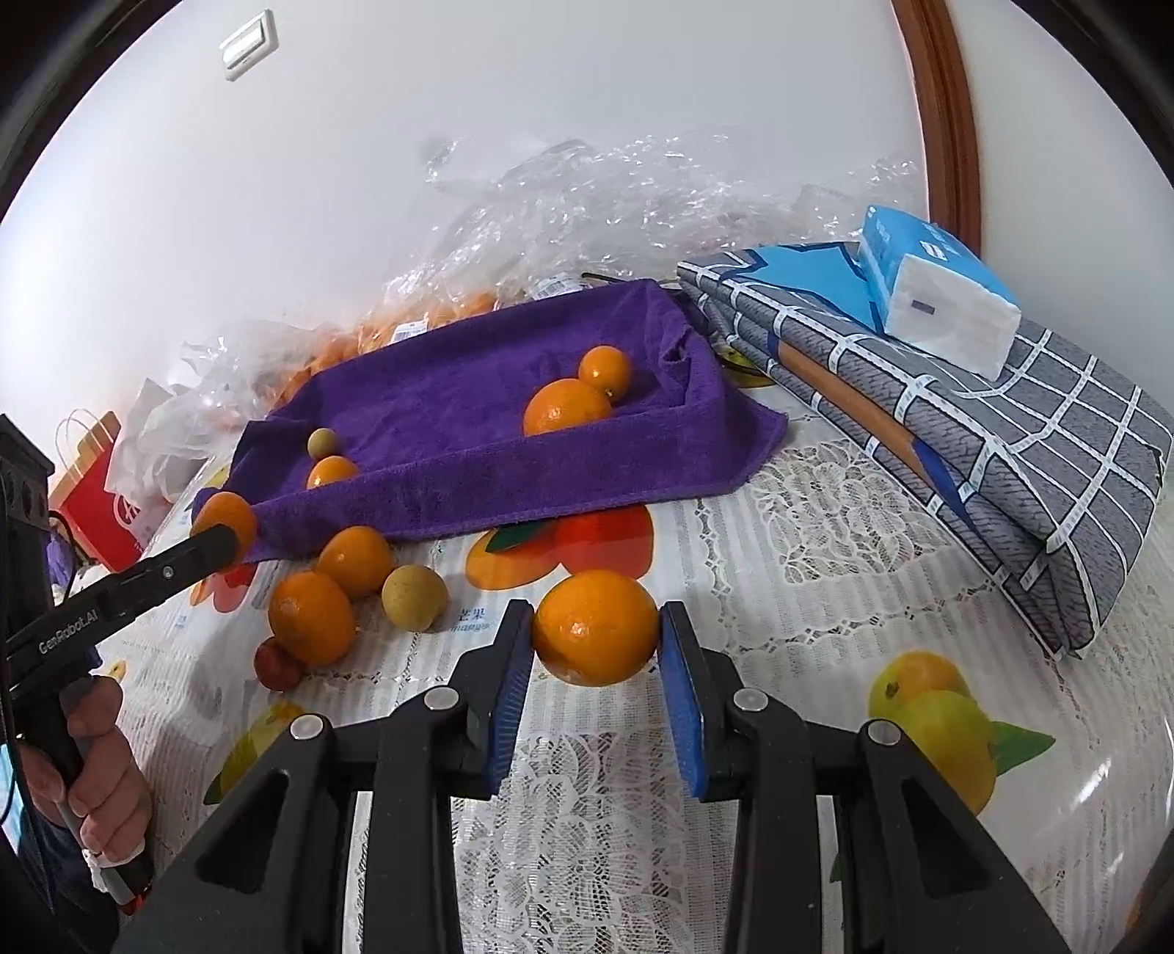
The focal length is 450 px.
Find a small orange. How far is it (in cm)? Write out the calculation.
Position in the image: (596, 630)
Opposite edges: (533, 628), (658, 628)
Apparent size = 658 - 533 = 125 px
True size ≈ 3.0 cm
Depth = focal length · true size / apparent size = 450 · 3.0 / 125 = 10.8 cm
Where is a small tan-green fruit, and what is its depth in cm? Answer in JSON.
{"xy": [413, 591], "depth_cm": 16.3}
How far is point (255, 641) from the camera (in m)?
0.183
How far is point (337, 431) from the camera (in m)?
0.326
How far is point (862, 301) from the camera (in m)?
0.248
